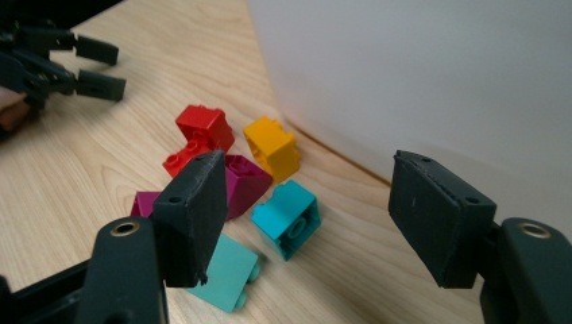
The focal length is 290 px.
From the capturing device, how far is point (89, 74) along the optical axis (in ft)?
0.873

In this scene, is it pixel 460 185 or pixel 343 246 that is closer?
pixel 460 185

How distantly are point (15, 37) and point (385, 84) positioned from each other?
0.325 m

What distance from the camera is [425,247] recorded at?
0.084m

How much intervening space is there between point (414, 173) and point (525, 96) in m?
0.038

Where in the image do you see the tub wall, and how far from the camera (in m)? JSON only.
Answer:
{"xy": [418, 81], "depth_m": 0.107}

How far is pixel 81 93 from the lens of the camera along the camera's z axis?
0.889ft

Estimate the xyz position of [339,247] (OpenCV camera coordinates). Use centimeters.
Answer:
(3.0, 4.8, 16.5)

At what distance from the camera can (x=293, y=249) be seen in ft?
0.541

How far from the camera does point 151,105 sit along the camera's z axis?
28.2 cm

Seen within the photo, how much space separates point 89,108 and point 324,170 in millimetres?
257

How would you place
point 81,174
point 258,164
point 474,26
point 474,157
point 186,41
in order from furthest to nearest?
point 186,41, point 81,174, point 258,164, point 474,157, point 474,26

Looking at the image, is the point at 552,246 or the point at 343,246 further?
the point at 343,246

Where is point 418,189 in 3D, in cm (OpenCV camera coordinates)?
(4.0, 0.8, 8.7)

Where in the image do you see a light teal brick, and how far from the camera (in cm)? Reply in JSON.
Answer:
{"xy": [225, 269], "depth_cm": 14.7}

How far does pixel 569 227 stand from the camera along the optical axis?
0.087m

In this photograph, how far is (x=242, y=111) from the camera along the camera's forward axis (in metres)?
0.251

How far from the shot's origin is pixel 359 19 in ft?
0.349

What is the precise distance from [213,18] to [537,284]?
406mm
